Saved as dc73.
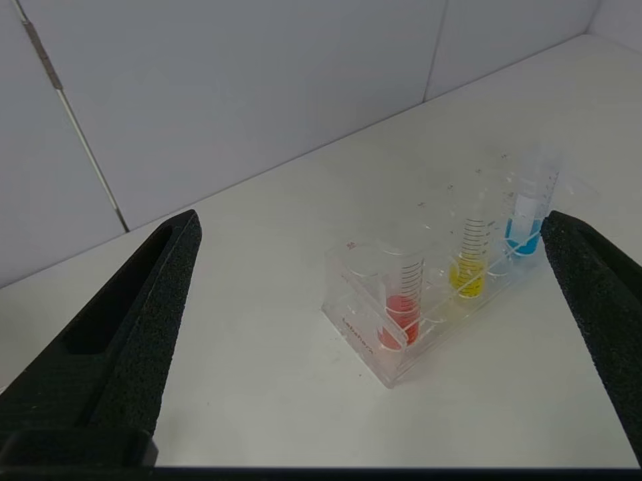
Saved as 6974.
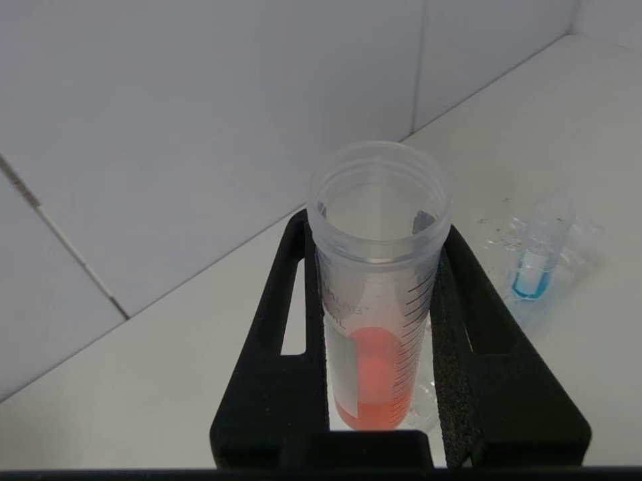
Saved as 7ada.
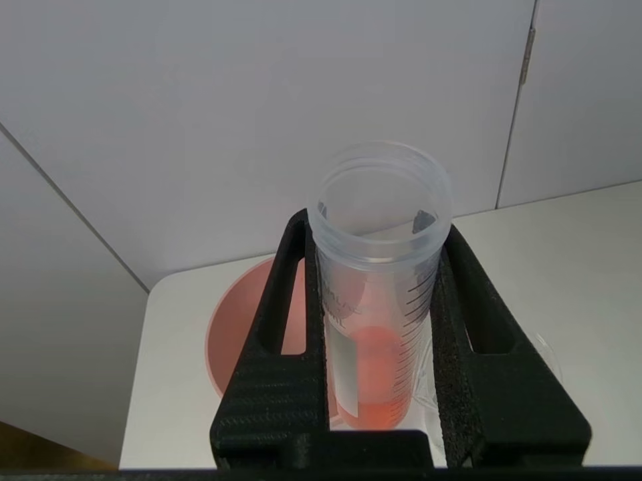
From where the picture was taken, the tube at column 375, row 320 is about 4 inches away.
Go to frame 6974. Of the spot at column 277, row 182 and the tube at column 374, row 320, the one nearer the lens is the tube at column 374, row 320.
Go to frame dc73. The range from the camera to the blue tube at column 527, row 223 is 14 inches.
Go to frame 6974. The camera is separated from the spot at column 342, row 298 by 4 inches.
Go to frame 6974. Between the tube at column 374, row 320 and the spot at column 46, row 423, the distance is 15 inches.
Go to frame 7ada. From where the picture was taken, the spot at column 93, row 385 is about 27 inches away.
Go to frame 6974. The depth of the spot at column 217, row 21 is 12 inches.
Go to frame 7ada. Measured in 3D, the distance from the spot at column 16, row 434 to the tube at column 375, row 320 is 59 inches.
